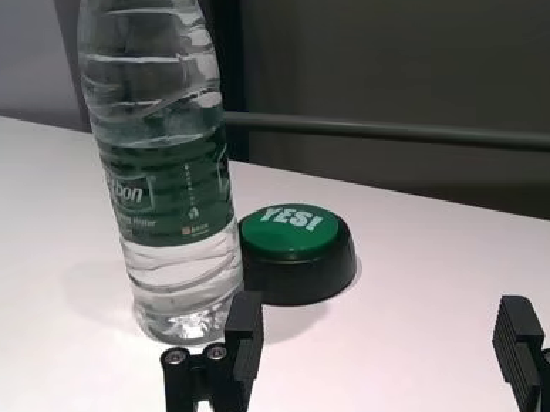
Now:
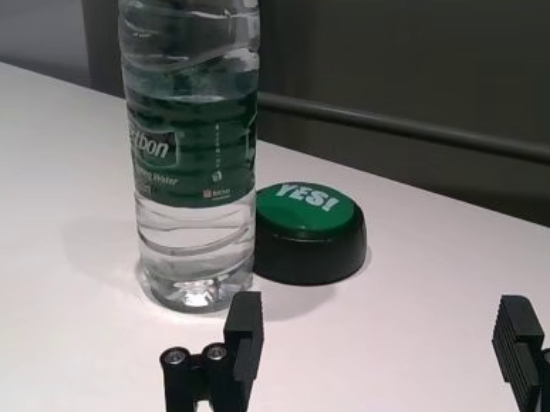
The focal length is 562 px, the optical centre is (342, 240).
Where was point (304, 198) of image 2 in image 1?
[288, 220]
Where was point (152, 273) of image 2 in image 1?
[147, 311]
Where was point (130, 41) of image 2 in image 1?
[92, 95]
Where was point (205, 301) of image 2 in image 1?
[201, 332]
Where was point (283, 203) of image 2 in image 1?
[268, 228]
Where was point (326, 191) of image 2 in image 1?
[310, 210]
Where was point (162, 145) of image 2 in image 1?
[137, 190]
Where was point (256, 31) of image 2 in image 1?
[213, 70]
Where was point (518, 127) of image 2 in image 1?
[509, 117]
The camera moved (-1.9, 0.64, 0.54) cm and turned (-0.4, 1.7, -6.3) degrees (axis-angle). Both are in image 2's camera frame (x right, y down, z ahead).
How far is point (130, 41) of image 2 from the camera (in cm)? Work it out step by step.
In image 1: (92, 95)
Lens distortion: small
Corrected for the turn = (92, 95) rotated by (0.4, -1.7, 6.3) degrees = (89, 61)
Disparity in x = 89 − 130 = -41 px
Pixels from centre = 89 − 342 = -253 px
Depth = (focal length × move right − pixels from centre × move ahead) ÷ disparity = (562 × (-1.9) − (-253) × 0.54) ÷ (-41) = (-1067.8 − (-136.62)) ÷ (-41) = -931.18 ÷ (-41) = 22.7 cm
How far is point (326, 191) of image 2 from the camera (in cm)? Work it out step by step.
In image 1: (310, 210)
Lens distortion: small
Corrected for the turn = (310, 210) rotated by (0.4, -1.7, 6.3) degrees = (297, 202)
Disparity in x = 297 − 326 = -29 px
Pixels from centre = 297 − 342 = -45 px
Depth = (focal length × move right − pixels from centre × move ahead) ÷ disparity = (562 × (-1.9) − (-45) × 0.54) ÷ (-29) = (-1067.8 − (-24.3)) ÷ (-29) = -1043.5 ÷ (-29) = 36.0 cm
